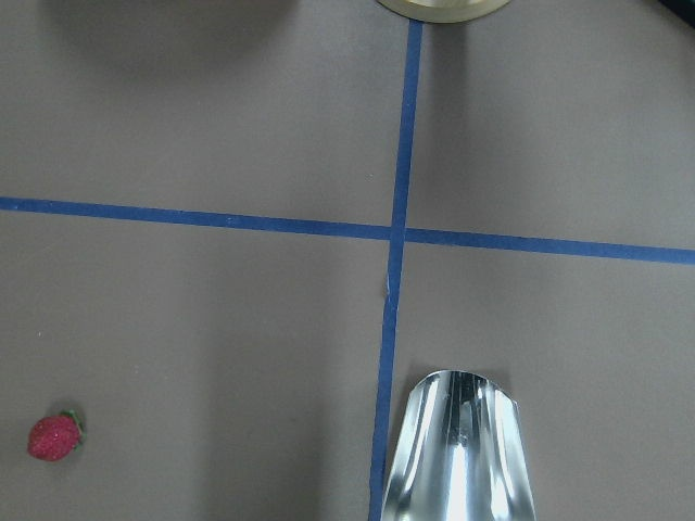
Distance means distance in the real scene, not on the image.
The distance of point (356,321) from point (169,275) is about 140 millimeters.
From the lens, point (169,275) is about 366 millimeters away.
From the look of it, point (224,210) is 366 millimeters from the camera.
